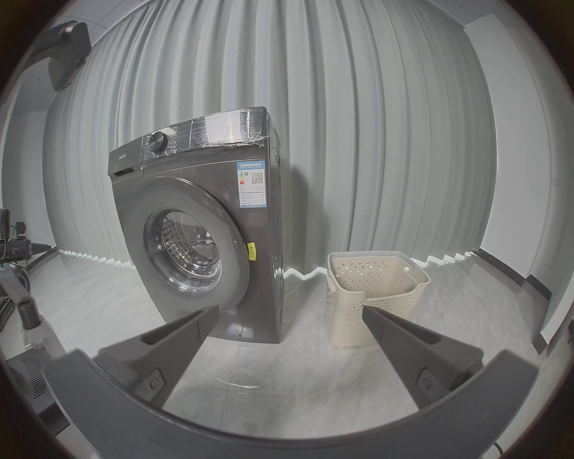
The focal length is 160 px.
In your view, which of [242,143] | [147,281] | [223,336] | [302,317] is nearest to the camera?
[242,143]

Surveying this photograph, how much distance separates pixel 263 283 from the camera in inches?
17.81

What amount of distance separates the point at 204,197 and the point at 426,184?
4.239 feet

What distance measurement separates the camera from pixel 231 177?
0.346 m

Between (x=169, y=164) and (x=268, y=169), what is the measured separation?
0.270m

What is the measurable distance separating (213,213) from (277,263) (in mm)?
266

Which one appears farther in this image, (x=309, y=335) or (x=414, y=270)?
(x=309, y=335)

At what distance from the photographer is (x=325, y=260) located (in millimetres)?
1070

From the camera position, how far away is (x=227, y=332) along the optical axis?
0.562 metres

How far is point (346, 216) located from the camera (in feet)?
3.117

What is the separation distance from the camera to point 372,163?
83.2 cm

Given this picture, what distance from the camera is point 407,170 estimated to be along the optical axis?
32.41 inches

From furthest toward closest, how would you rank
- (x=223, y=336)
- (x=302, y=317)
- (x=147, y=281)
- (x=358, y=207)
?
1. (x=358, y=207)
2. (x=302, y=317)
3. (x=223, y=336)
4. (x=147, y=281)

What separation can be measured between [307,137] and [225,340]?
1111 mm

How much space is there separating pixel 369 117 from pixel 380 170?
0.330 meters

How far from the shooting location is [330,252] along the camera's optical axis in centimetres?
104.4

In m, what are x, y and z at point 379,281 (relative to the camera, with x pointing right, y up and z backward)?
(0.465, -0.264, -0.687)

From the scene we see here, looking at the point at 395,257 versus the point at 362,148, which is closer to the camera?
the point at 395,257

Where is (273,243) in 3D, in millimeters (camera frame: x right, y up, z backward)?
(-37, -41, -423)

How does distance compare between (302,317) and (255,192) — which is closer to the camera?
(255,192)

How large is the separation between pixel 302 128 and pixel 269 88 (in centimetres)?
29.1

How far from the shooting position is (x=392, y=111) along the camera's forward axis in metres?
0.692

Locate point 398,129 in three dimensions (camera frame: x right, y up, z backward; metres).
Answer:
(0.690, 0.618, -0.730)
